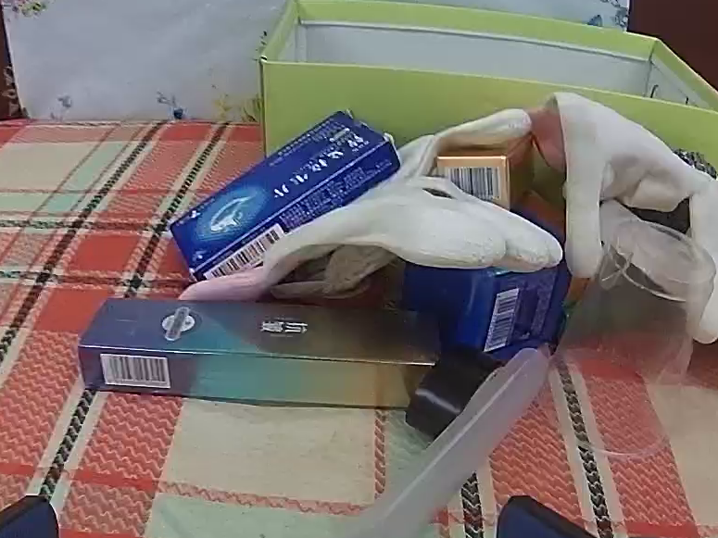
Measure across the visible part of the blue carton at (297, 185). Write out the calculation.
True span ~ 10.8 cm
Opposite edges: (184, 259), (379, 133)
Apparent span = sqrt((379 - 184)**2 + (259 - 133)**2) = 232 px
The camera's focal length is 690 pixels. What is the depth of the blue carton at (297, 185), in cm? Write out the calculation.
Distance = focal length * true span / apparent span = 690 * 10.8 / 232 = 32.1 cm
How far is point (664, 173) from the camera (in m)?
0.25
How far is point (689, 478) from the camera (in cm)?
24.0
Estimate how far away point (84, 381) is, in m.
0.28
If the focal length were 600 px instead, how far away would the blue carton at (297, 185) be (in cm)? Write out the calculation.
Distance = focal length * true span / apparent span = 600 * 10.8 / 232 = 27.9 cm
